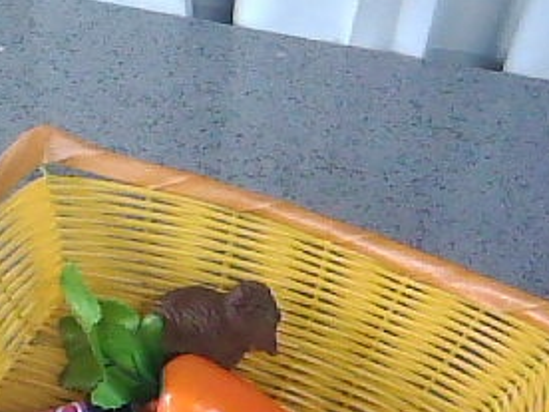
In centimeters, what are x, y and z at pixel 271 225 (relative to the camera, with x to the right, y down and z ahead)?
(-0.1, 0.9, 45.9)

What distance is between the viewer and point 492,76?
65.6cm

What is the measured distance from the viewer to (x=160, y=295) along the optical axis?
1.557ft

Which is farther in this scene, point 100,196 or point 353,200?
point 353,200

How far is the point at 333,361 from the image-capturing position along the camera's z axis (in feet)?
1.546

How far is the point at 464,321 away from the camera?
0.451 metres

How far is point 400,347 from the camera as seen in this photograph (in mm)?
466

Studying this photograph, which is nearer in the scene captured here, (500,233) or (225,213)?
(225,213)

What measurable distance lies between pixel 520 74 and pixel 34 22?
315 millimetres

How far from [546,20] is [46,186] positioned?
0.344 metres

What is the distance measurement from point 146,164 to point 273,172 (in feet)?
0.391

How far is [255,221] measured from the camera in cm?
46.0

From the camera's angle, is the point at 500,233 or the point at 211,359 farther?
the point at 500,233

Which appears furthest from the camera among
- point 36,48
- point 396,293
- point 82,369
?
point 36,48

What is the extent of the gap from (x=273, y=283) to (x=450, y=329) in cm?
8.7

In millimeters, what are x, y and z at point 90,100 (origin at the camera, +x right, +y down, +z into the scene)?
(-107, -61, 587)

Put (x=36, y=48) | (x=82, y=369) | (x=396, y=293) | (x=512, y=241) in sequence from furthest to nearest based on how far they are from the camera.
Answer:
(x=36, y=48) > (x=512, y=241) > (x=396, y=293) > (x=82, y=369)

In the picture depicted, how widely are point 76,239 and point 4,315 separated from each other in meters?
0.049

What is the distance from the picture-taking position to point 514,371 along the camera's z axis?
1.470 feet

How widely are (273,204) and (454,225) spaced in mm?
147

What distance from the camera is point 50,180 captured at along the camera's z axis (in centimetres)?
46.3

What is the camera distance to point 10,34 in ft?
2.020

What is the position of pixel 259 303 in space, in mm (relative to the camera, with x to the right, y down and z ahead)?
(-7, 44, 445)
